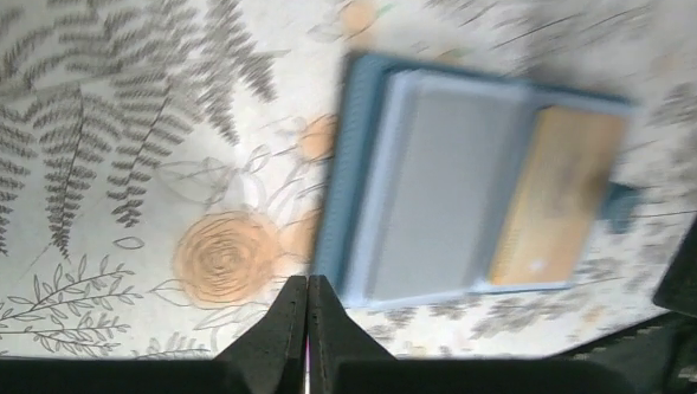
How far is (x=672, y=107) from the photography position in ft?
0.904

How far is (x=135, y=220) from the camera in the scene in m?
0.168

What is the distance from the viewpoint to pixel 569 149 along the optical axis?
0.235 metres

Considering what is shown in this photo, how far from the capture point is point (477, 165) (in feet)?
0.698

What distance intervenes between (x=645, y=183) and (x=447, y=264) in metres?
0.141

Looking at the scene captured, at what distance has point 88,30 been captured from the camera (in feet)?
0.468

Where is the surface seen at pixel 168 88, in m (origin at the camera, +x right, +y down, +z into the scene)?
(-0.057, -0.034, 0.158)

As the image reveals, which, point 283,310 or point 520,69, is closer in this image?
point 283,310

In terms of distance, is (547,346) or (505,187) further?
(547,346)

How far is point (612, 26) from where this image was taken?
235 millimetres

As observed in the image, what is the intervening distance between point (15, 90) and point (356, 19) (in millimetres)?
109

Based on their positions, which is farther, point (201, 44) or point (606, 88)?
point (606, 88)

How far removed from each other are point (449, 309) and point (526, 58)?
0.122m

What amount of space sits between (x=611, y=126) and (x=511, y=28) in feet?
0.238

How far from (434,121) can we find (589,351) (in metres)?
0.220

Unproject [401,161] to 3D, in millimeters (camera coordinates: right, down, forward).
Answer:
(20, -13, 193)

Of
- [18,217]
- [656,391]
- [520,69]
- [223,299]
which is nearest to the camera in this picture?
[18,217]

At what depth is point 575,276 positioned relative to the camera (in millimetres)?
291

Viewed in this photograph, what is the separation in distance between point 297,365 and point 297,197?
115 millimetres

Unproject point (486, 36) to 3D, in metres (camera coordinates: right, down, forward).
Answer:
(0.054, -0.063, 0.206)

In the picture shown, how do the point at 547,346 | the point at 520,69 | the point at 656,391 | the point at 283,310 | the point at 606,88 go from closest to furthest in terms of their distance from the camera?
the point at 283,310 < the point at 520,69 < the point at 606,88 < the point at 547,346 < the point at 656,391

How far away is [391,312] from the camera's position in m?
0.237

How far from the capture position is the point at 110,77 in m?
0.149
